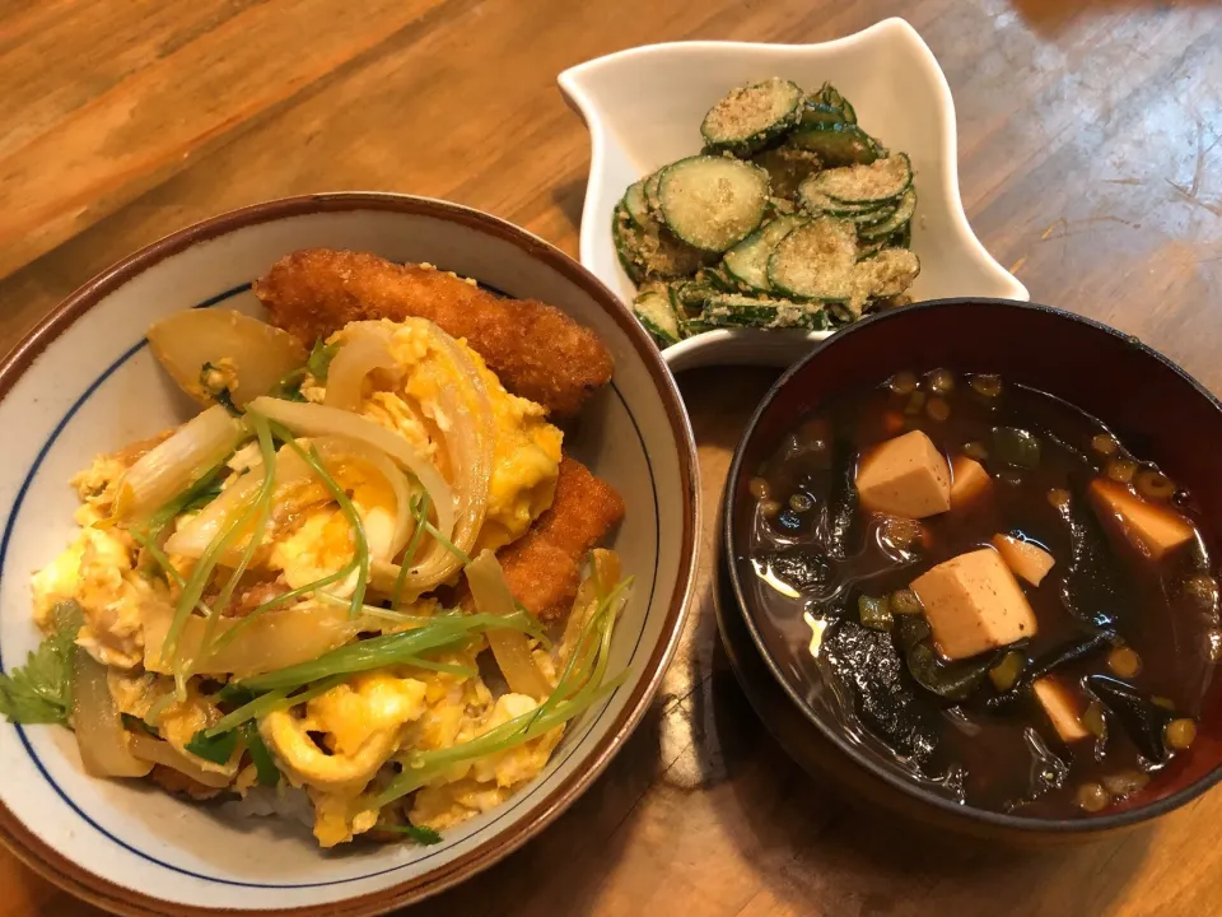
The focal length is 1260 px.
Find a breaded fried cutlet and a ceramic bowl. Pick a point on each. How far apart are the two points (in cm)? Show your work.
Breaded fried cutlet: at (448, 305), depth ≈ 27.2 cm
Ceramic bowl: at (696, 77), depth ≈ 34.1 cm
Difference across the image ≈ 9.1 cm
Depth difference = 34.1 − 27.2 = 6.9 cm
Total distance = √(difference across the image² + depth difference²) = √(9.1² + 6.9²) = 11.4 cm
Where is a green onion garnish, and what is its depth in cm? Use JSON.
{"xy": [388, 650], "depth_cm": 24.0}
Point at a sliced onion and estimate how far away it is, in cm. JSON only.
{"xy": [465, 462], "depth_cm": 25.3}
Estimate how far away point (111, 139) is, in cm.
34.5
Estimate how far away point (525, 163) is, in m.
0.348
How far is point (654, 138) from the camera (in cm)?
34.7
